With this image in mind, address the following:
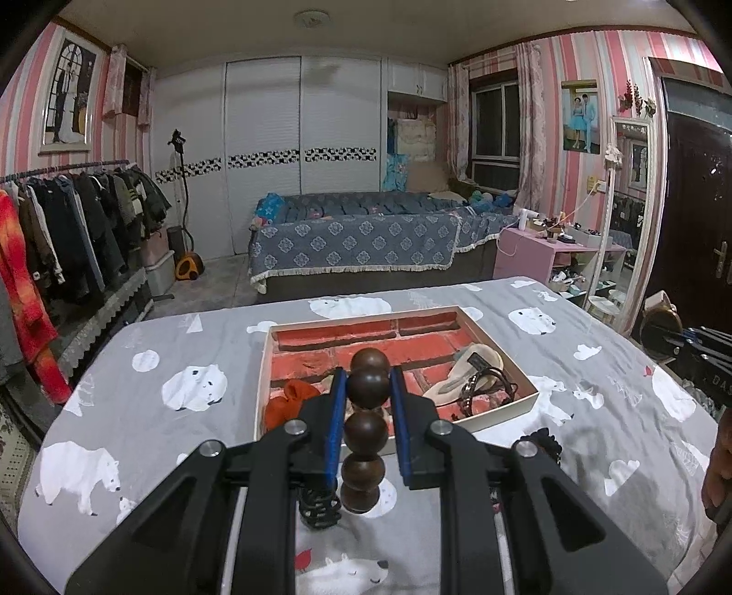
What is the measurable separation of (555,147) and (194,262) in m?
3.773

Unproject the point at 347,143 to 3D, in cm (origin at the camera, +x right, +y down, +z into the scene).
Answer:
(-23.5, -194.8, 309.4)

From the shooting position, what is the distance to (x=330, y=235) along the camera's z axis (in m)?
1.518

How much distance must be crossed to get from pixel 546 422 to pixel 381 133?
3.664m

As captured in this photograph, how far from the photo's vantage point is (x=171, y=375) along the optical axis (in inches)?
13.67

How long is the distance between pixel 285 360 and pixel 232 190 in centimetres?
323.7

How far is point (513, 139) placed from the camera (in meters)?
2.444

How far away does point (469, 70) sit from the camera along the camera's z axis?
2.472m

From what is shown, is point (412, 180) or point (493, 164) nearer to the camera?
point (493, 164)

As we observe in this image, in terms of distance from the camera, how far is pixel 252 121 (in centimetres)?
262.5

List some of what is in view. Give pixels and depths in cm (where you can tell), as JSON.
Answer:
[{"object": "tray", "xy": [513, 408], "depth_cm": 27.9}, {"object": "dark wooden bead bracelet", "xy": [366, 426]}]

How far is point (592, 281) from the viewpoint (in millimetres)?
1761

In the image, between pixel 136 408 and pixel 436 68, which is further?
pixel 436 68

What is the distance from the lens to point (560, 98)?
1563mm

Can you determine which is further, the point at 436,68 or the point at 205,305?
the point at 436,68

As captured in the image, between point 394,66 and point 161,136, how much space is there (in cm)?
305.4

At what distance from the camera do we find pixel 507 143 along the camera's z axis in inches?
100.67

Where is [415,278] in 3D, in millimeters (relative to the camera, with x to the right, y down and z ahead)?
(315, -139, 1785)
